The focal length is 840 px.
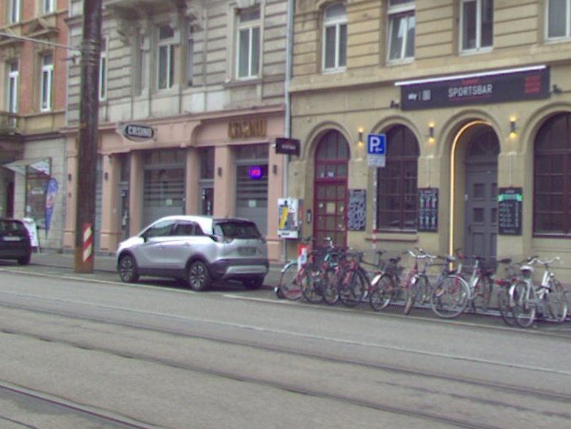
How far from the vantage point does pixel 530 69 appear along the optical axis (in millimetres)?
17196

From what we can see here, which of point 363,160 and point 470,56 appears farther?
point 470,56

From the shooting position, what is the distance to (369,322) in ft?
41.5

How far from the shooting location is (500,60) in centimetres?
1782

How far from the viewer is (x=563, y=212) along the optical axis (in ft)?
56.3

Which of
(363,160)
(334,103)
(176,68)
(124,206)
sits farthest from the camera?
(124,206)

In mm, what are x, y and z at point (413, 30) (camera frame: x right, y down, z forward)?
(3071, -4253, 19651)

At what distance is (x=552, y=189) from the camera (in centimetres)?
1749

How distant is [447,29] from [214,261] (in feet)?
24.4

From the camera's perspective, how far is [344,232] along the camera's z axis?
21.7 m

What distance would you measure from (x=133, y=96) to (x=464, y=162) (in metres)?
12.8

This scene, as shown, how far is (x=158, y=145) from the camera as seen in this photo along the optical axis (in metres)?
26.6

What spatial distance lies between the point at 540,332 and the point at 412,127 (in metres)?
8.58

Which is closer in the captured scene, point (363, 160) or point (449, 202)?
point (363, 160)

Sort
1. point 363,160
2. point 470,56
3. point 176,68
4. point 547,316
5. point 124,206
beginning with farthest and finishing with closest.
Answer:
point 124,206
point 176,68
point 470,56
point 363,160
point 547,316

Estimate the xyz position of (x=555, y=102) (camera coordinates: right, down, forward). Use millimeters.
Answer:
(5651, -2278, 17023)

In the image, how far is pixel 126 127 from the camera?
26.0 meters

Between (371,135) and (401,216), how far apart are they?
6.85ft

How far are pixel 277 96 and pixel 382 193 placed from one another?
170 inches

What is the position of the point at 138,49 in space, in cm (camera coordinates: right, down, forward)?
(-484, -532, 2812)

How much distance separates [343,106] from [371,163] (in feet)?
5.62

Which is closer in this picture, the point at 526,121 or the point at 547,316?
the point at 547,316

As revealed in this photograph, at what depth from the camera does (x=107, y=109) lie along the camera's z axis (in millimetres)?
29106
